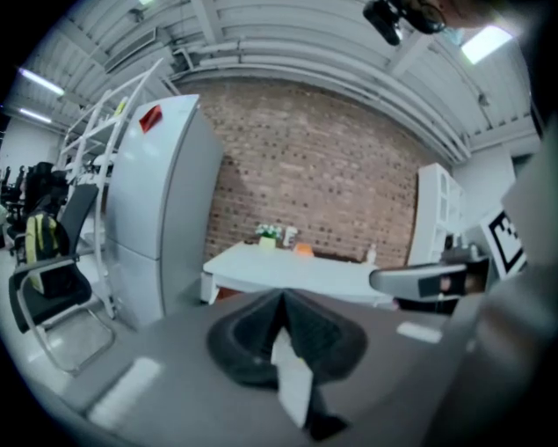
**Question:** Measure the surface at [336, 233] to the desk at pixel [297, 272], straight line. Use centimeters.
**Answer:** 63.8 cm

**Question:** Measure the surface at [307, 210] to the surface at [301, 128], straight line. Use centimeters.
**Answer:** 76.2 cm

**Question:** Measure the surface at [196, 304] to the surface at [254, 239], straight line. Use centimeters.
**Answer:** 79.5 cm

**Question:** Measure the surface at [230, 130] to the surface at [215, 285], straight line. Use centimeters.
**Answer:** 124.1 cm

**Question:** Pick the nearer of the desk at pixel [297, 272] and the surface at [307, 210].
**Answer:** the desk at pixel [297, 272]

